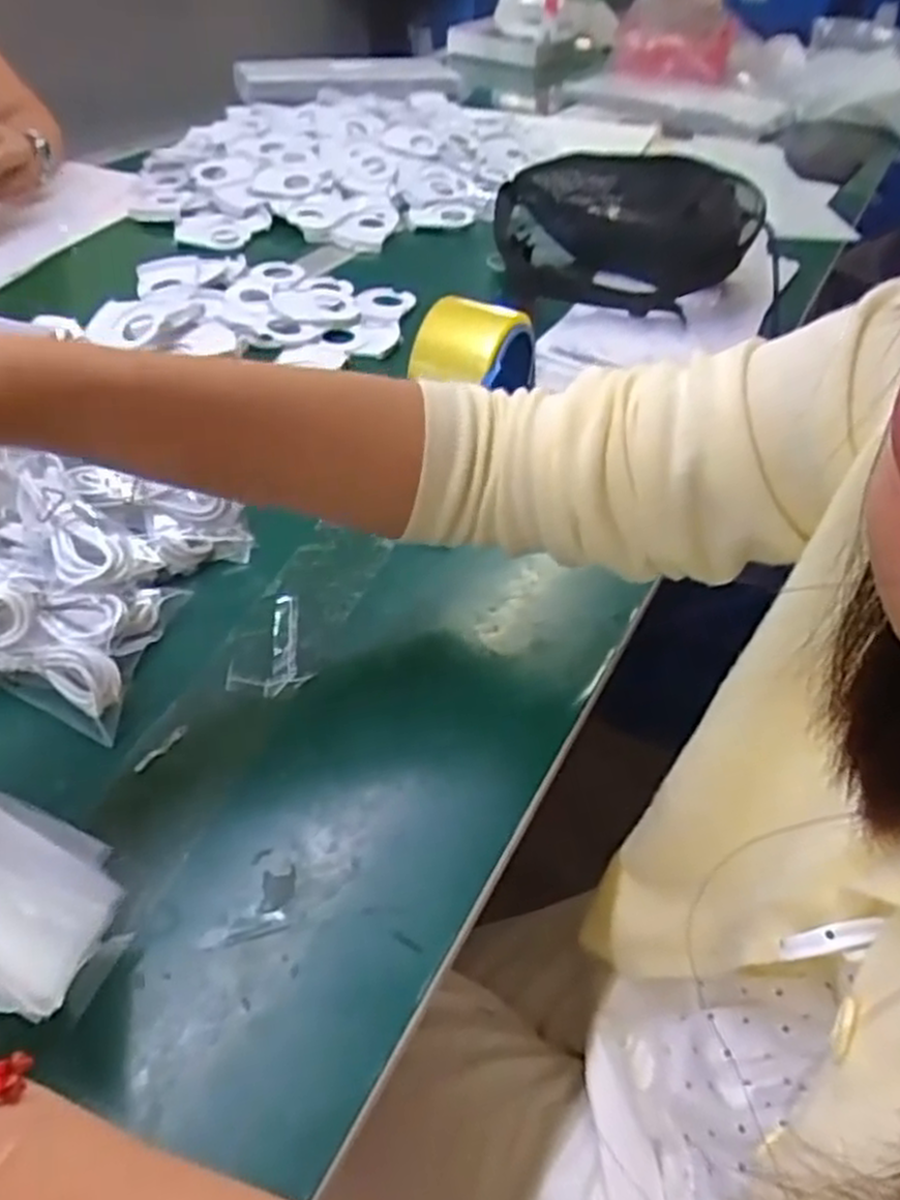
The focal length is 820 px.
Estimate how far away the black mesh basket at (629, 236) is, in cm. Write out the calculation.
Edges: (494, 215), (764, 224)
Actual size ≈ 27.8 cm
Apparent size = sqrt((764 - 494)^2 + (224 - 215)^2) = 270 px
Depth = focal length * actual size / apparent size = 820 * 27.8 / 270 = 84.4 cm
